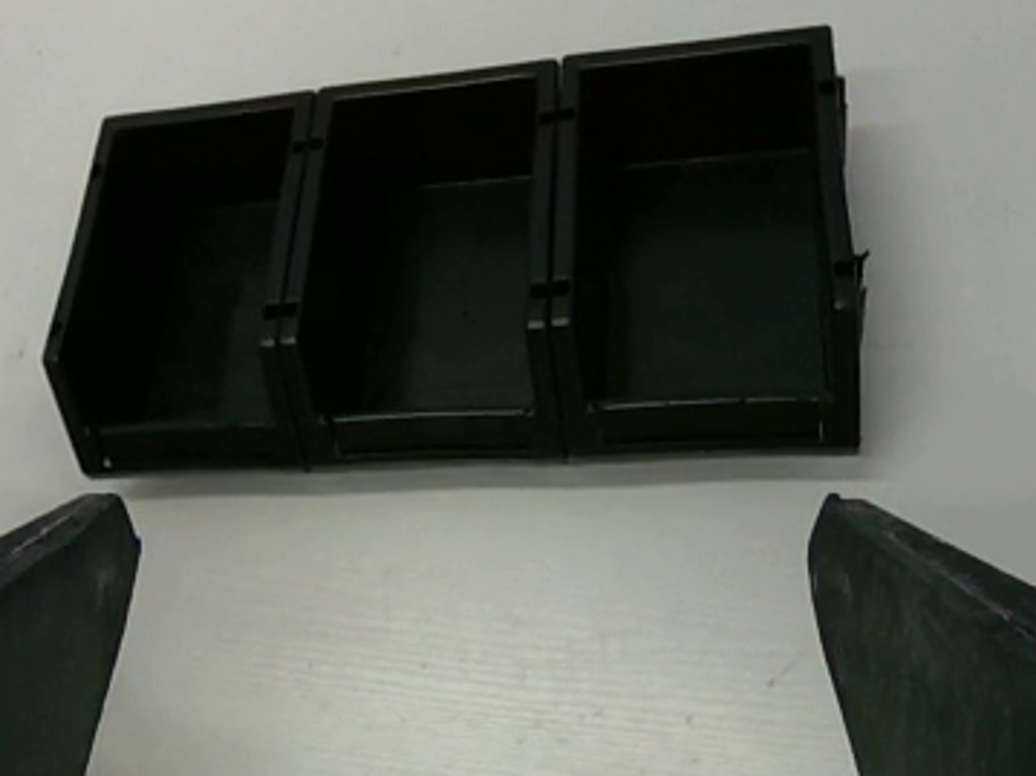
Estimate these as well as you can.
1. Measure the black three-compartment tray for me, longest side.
About 35.9 cm.
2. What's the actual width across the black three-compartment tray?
Looks like 18.2 cm.
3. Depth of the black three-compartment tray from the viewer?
About 49.0 cm.
